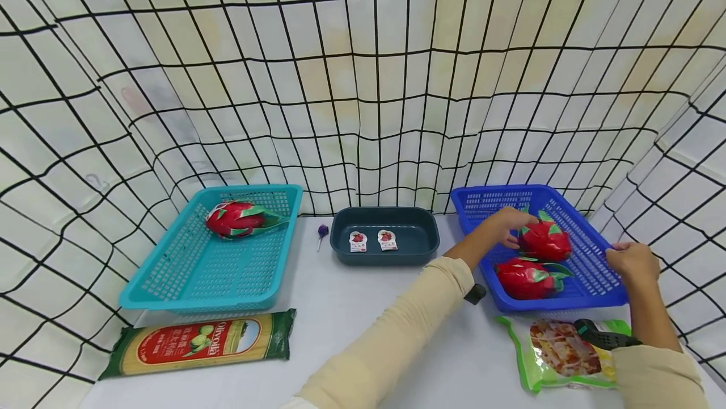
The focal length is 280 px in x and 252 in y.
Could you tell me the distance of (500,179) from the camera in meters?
0.69

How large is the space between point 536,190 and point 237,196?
0.75 meters

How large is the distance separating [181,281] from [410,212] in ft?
1.78

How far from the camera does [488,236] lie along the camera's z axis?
44.2 centimetres

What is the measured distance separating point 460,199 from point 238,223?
0.53 m

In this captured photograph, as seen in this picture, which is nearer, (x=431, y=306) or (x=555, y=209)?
(x=431, y=306)

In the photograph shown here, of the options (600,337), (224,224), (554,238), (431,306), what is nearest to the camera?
(431,306)

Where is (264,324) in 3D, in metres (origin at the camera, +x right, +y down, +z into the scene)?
(-0.200, 0.240, 0.496)

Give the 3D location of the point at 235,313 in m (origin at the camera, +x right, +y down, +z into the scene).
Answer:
(-0.271, 0.236, 0.535)

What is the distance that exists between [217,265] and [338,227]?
286 millimetres

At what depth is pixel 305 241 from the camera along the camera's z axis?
26.73 inches

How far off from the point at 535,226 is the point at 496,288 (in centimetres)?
21.9

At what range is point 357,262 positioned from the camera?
2.074ft

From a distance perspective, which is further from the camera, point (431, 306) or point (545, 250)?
point (545, 250)

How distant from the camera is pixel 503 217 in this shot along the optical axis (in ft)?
1.55

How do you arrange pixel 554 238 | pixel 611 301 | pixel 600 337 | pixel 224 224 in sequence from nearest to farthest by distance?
1. pixel 600 337
2. pixel 611 301
3. pixel 554 238
4. pixel 224 224

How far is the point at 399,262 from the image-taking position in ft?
2.08

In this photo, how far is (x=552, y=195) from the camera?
2.221ft

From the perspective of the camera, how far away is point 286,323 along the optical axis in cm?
50.7

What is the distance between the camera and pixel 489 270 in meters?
0.51

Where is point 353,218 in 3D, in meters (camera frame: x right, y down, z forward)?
(-0.057, 0.043, 0.717)

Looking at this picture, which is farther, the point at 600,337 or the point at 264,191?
the point at 264,191

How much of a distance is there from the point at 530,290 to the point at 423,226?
0.28 m
